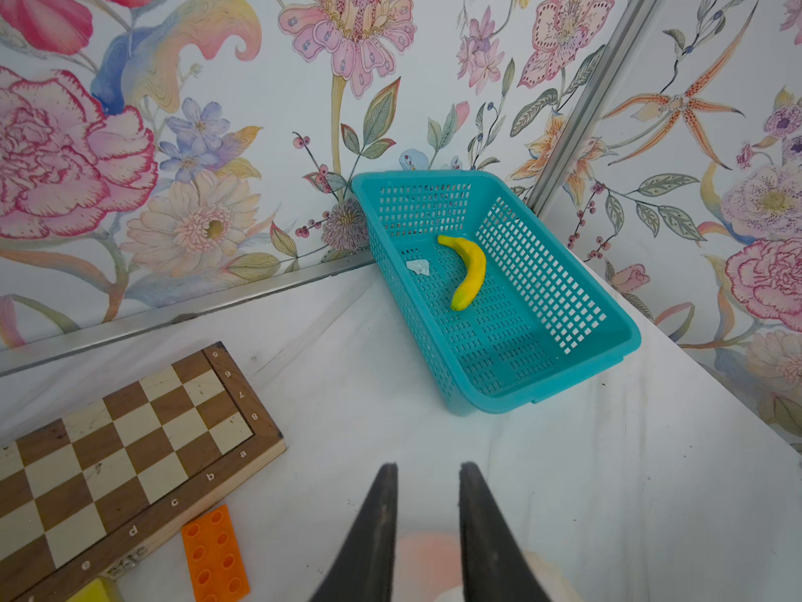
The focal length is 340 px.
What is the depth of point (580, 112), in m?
0.66
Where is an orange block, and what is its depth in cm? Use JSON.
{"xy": [218, 575], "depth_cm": 25.1}
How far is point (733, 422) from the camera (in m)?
0.50
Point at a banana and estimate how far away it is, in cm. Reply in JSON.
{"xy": [468, 249], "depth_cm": 54.9}
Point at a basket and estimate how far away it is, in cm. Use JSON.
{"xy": [542, 331], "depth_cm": 50.5}
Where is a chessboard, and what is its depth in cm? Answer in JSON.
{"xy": [74, 500], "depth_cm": 24.1}
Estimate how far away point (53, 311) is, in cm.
34.2
